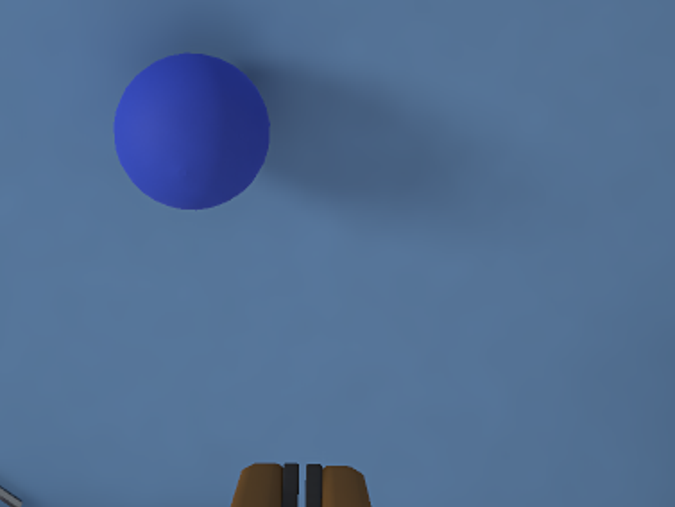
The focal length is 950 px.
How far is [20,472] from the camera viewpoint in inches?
14.76

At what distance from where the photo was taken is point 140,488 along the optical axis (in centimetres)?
38.0

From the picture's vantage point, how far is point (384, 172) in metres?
0.29

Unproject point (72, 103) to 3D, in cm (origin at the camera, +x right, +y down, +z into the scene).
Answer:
(-7.9, -4.5, 27.8)

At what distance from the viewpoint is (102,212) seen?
30.1cm

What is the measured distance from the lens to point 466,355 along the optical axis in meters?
0.34

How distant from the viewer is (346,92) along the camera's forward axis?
277mm

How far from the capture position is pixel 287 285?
319mm

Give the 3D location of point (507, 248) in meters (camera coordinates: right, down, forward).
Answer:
(0.054, -0.002, 0.310)

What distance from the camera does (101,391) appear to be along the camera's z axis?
13.72 inches
